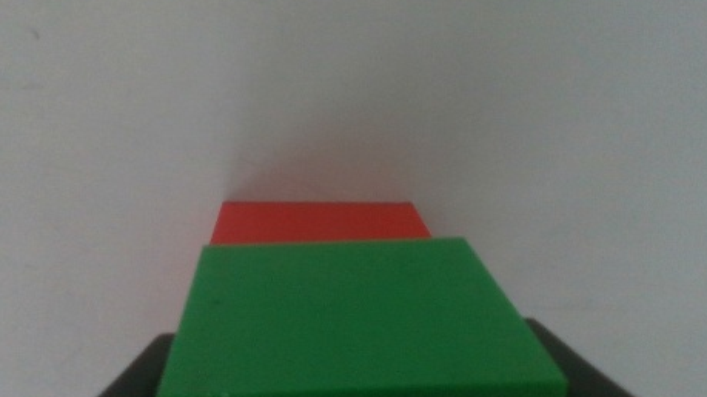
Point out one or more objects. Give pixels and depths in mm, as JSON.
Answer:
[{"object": "green cube", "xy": [356, 351], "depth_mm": 90}]

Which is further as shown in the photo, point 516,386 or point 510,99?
point 510,99

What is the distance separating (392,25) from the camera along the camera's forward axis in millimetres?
171

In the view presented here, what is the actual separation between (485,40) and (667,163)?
0.059m

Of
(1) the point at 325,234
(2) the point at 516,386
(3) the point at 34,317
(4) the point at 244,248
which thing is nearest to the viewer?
(2) the point at 516,386

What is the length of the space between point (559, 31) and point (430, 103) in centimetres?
3.6

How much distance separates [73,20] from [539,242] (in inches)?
5.14

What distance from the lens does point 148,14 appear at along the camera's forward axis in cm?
16.7

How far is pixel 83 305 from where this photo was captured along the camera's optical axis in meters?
0.183

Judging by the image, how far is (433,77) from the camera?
17.5 centimetres

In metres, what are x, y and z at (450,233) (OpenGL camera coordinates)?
(0.026, -0.009, -0.185)

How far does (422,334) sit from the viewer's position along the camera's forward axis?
0.096 m

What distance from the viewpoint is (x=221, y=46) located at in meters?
0.170

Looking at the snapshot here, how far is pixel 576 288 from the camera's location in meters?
0.191

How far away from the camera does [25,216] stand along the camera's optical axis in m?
0.176

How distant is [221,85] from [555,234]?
96 millimetres

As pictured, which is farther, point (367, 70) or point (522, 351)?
point (367, 70)

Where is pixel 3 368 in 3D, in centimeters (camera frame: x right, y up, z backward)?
(-9.4, -4.6, -18.5)
